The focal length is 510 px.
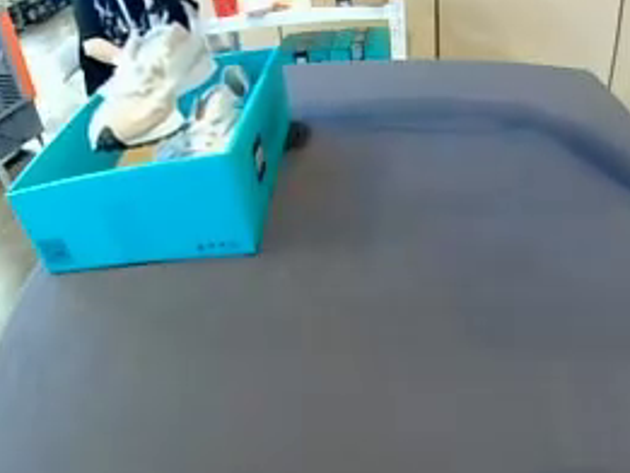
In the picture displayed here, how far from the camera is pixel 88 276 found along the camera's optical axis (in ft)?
2.050

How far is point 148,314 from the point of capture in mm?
550

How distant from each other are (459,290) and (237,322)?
9.24 inches

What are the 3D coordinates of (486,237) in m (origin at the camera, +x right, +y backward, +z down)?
(0.201, -0.583, -0.004)

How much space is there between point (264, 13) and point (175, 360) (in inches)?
66.24

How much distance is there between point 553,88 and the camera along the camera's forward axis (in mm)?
943

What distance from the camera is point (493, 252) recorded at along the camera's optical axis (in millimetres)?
562

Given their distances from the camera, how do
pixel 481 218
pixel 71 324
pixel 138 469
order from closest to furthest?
pixel 138 469 → pixel 71 324 → pixel 481 218

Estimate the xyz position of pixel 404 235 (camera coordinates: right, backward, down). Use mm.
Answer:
(105, -601, -3)

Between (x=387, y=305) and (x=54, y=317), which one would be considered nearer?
(x=387, y=305)

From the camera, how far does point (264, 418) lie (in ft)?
1.399

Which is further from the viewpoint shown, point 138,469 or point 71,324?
point 71,324

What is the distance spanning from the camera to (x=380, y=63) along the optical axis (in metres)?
1.073

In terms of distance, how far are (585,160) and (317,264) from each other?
0.464 m

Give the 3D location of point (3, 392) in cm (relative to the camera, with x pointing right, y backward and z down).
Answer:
(-36.2, -49.0, 15.6)

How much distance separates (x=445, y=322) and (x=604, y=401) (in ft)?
0.575

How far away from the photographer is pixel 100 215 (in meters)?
0.574

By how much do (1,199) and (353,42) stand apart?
2213 mm

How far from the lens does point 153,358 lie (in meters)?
0.499

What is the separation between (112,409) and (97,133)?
0.303 meters

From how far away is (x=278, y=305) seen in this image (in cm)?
53.3

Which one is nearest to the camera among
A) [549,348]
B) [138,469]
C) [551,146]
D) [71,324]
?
[138,469]

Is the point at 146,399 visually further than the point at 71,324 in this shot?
No
